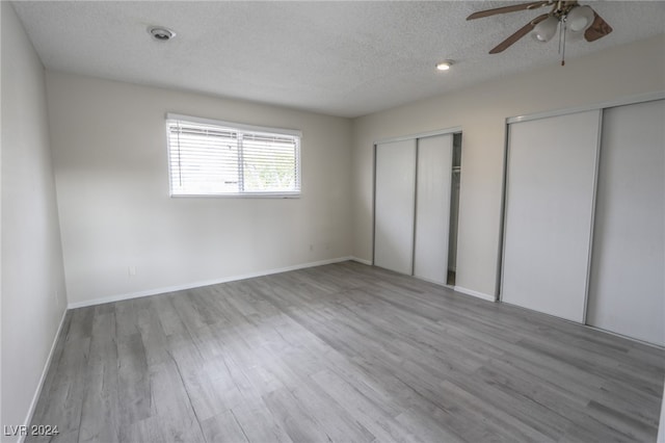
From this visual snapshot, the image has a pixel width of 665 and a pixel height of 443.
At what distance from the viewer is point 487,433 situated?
5.60 ft

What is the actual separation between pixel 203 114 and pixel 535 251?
4.32 metres

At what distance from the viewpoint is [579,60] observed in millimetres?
2896

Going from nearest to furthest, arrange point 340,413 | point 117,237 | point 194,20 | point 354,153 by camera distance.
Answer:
point 340,413, point 194,20, point 117,237, point 354,153

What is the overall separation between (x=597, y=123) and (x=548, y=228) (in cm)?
107

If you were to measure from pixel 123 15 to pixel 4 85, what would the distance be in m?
0.89

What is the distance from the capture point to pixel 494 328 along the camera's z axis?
298cm

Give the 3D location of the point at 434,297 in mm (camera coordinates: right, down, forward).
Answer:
(1271, 948, 3805)

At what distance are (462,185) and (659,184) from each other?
173 cm

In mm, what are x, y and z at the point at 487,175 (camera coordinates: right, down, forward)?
(1847, -550, 3643)

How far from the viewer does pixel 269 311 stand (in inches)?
133

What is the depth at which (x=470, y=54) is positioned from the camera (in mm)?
2816

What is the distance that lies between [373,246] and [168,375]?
3763 mm

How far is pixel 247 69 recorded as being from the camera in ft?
10.3

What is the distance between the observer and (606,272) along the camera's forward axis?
2.88 metres

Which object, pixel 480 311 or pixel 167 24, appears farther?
pixel 480 311

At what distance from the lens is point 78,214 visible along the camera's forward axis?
3367mm

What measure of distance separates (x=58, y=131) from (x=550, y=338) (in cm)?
526

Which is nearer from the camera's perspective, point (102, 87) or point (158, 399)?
point (158, 399)

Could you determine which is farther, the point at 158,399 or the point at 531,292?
the point at 531,292

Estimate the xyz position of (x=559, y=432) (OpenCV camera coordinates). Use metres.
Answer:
(1.27, 1.18, 1.72)

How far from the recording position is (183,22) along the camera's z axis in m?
2.27

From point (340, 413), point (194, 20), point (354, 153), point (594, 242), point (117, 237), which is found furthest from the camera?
point (354, 153)
